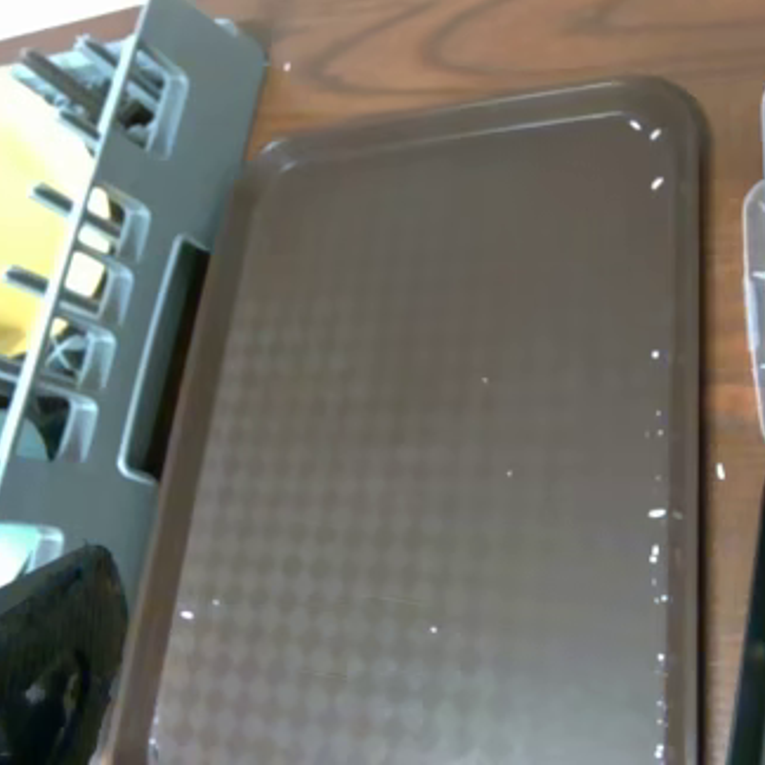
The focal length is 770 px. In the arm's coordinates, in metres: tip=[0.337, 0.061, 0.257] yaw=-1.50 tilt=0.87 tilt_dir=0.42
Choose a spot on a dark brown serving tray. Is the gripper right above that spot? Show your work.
Dark brown serving tray: at (416, 603)
Spot straight below the gripper: (729, 633)
Offset right in the image ≈ -0.146 m
Offset up in the image ≈ 0.013 m
Image right, in the arm's axes = (cos(yaw), sin(yaw)) = (cos(-1.50), sin(-1.50)) = (0.071, -0.997)
Image up, in the arm's axes = (-sin(yaw), cos(yaw)) = (0.997, 0.071)
Move = offset right × image right + offset up × image up = -0.146 × (0.071, -0.997) + 0.013 × (0.997, 0.071) = (0.003, 0.146) m
Target = tip + move = (0.337, 0.061) + (0.003, 0.146) = (0.340, 0.207) m
Length of the move = √(0.003² + 0.146²) = 0.146 m
Lined up (within 0.02 m)? 0.146 ≥ 0.02, so no
